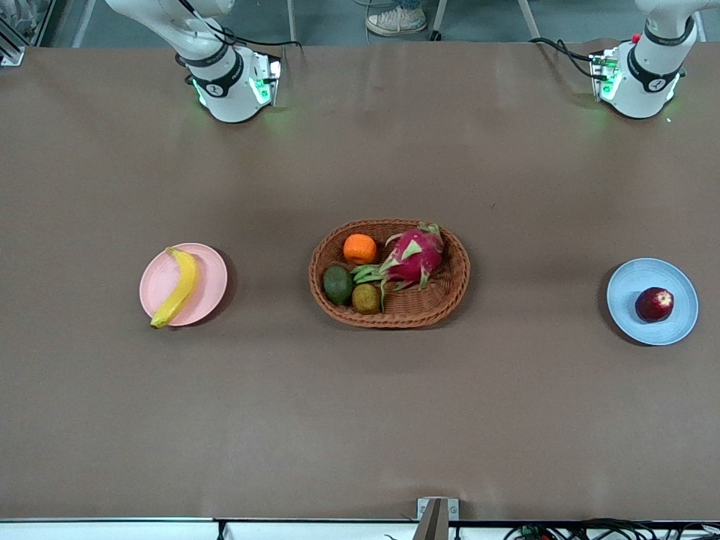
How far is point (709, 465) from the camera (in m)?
0.98
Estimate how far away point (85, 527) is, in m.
0.96
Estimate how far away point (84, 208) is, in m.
1.21
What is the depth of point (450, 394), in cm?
103.9
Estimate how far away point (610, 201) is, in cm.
119.1
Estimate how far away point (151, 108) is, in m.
1.31
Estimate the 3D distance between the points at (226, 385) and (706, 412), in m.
1.00
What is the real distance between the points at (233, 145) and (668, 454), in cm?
123.4
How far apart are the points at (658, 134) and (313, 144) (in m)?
0.88
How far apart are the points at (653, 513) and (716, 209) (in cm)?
70.1
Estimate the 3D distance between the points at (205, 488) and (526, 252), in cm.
83.9
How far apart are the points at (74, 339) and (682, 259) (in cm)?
137.6
